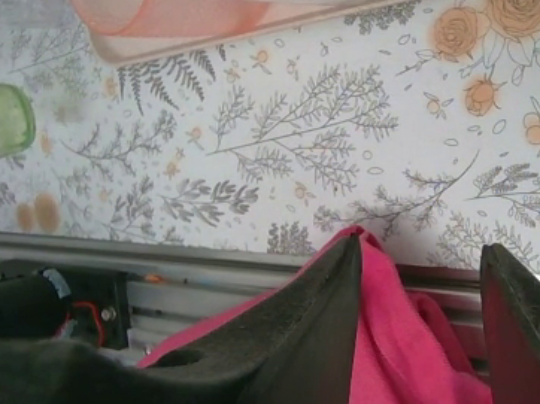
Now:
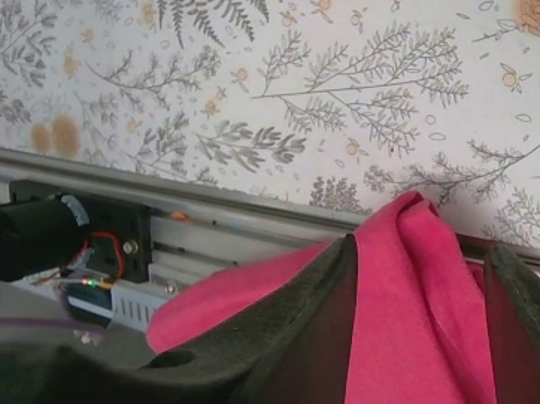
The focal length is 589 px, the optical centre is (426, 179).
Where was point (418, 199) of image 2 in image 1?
[359, 232]
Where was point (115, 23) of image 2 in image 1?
[83, 99]
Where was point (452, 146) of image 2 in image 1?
[390, 178]
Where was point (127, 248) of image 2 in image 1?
[105, 315]
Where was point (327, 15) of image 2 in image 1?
[266, 67]
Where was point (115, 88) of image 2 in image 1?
[87, 161]
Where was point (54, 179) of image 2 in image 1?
[39, 255]
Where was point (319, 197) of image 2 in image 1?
[276, 244]
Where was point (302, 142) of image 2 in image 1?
[255, 191]
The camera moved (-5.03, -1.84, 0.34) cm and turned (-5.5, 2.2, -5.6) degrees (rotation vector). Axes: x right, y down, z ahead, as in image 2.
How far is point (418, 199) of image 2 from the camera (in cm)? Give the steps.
Match in image 1: (359, 232)
Lens distortion: small
Corrected for the turn = (359, 232) rotated by (5.5, -2.2, 5.6) degrees = (334, 168)
Disparity in x = 334 - 418 = -84 px
Pixels from centre = 334 - 426 = -92 px
Depth = (focal length * move right - pixels from centre * move ahead) / disparity = (589 * (-5.03) - (-92) * 0.34) / (-84) = (-2962.67 - (-31.28)) / (-84) = -2931.39 / (-84) = 34.9 cm
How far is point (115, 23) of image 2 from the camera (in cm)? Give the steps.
Match in image 1: (83, 99)
Lens distortion: small
Corrected for the turn = (83, 99) rotated by (5.5, -2.2, 5.6) degrees = (57, 2)
Disparity in x = 57 - 115 = -58 px
Pixels from centre = 57 - 426 = -369 px
Depth = (focal length * move right - pixels from centre * move ahead) / disparity = (589 * (-5.03) - (-369) * 0.34) / (-58) = (-2962.67 - (-125.46)) / (-58) = -2837.21 / (-58) = 48.9 cm
